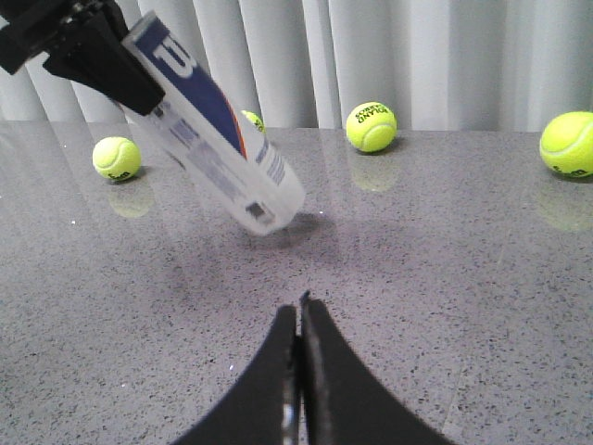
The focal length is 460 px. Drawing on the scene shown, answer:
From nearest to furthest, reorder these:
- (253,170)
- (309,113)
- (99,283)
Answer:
(253,170)
(99,283)
(309,113)

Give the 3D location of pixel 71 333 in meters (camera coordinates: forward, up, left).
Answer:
(0.393, -0.104, 0.189)

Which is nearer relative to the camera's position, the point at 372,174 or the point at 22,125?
the point at 372,174

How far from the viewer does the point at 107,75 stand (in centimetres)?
32.0

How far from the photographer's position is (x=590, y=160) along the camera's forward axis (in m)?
0.455

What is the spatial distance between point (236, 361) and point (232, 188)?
0.146 m

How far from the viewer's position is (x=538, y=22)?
1.831 feet

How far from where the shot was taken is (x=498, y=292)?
13.75 inches

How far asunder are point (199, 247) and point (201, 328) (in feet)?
0.429

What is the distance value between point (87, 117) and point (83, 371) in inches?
34.99

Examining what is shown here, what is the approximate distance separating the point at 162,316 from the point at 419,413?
224 millimetres

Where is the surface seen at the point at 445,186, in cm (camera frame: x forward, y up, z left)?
(51.4, 2.8, -17.0)

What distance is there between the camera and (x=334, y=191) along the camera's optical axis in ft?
1.810

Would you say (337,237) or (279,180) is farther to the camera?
(337,237)

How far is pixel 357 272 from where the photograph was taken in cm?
40.2

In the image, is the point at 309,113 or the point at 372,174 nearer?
the point at 372,174

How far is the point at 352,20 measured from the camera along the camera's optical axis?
0.661m

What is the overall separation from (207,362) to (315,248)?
0.514 ft

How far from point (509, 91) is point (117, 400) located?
592 mm

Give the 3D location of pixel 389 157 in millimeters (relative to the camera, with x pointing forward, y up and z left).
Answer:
(616, 74, -130)

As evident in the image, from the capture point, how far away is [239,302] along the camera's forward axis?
39.1 cm

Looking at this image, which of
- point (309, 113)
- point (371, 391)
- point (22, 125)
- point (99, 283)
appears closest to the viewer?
point (371, 391)

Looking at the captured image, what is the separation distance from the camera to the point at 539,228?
1.358 ft
